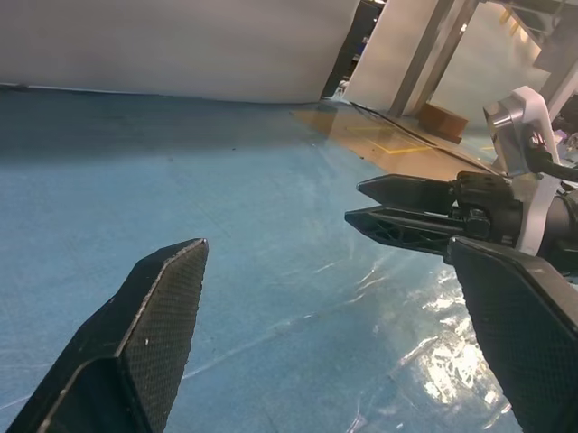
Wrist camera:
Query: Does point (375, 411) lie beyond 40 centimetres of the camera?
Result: No.
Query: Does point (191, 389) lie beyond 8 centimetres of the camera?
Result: Yes.
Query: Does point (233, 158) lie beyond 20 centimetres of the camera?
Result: Yes.
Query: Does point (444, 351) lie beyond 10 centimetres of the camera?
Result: Yes.
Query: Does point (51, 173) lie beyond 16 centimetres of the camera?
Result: Yes.
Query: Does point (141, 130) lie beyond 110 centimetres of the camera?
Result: No.
